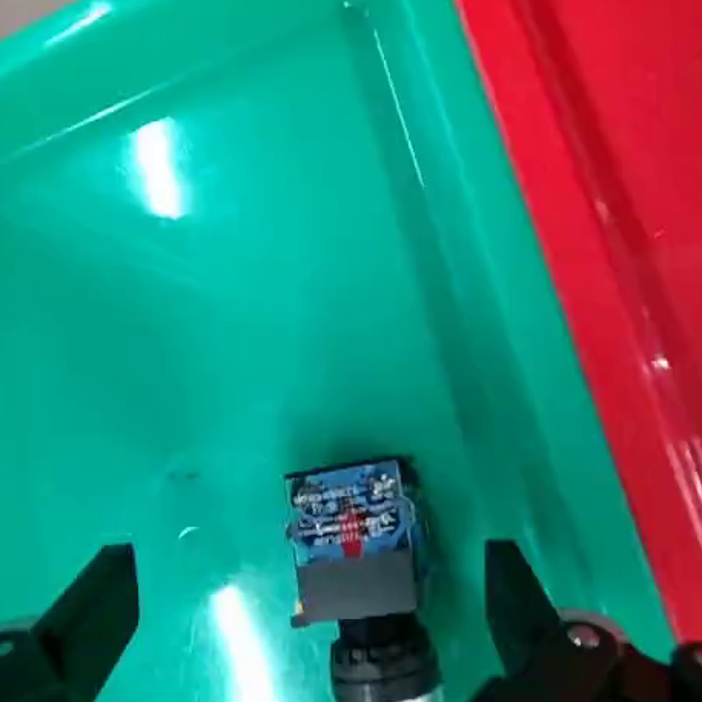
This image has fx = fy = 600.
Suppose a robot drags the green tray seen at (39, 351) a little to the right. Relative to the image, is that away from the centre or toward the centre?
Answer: toward the centre
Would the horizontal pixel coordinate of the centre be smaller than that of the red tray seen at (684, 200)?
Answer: yes
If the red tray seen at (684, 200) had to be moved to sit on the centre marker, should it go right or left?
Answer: left
